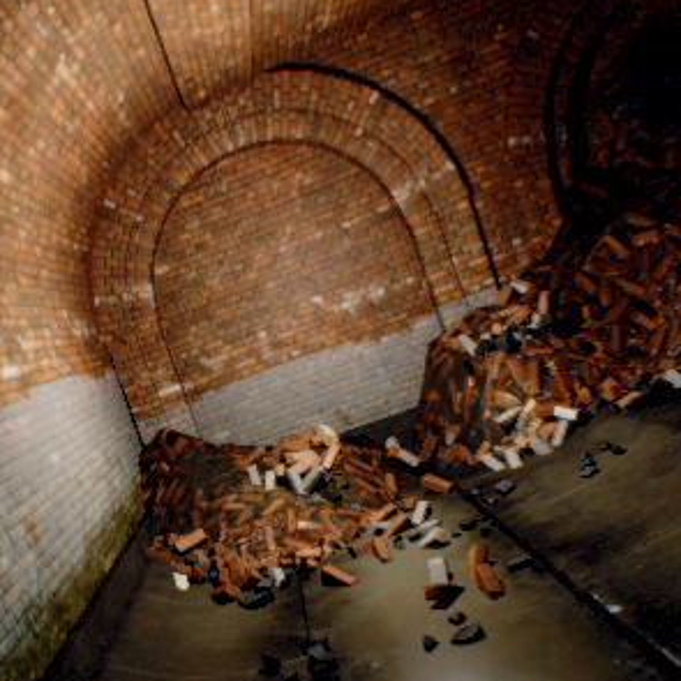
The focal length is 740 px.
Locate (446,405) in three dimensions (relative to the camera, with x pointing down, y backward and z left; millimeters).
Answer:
(761, -8494, -1097)

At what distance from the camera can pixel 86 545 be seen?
17.9 feet

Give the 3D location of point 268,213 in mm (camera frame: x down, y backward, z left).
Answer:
(-1499, -9178, 938)

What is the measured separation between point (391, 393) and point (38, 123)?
5.30 metres

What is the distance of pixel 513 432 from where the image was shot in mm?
7666

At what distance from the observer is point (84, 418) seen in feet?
21.7

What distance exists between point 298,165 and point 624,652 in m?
6.71

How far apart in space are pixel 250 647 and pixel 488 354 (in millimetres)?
4319

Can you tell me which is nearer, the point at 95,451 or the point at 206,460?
the point at 95,451

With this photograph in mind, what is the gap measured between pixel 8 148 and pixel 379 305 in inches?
199

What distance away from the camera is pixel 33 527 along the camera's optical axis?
4.54 m

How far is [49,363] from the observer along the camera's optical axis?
240 inches

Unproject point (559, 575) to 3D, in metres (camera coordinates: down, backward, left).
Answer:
(1.51, -4.86, -1.34)

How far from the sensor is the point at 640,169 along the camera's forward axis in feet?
30.0

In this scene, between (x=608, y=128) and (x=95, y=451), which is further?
(x=608, y=128)

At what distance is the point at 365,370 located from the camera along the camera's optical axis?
935cm

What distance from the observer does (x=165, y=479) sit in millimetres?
7965

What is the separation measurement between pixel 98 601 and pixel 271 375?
4541 mm

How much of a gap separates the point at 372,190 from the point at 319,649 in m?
6.09

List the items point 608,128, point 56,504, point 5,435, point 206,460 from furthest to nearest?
1. point 608,128
2. point 206,460
3. point 56,504
4. point 5,435

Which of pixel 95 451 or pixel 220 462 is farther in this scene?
pixel 220 462

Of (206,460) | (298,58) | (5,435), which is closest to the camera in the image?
(5,435)

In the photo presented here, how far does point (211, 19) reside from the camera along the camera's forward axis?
21.2ft
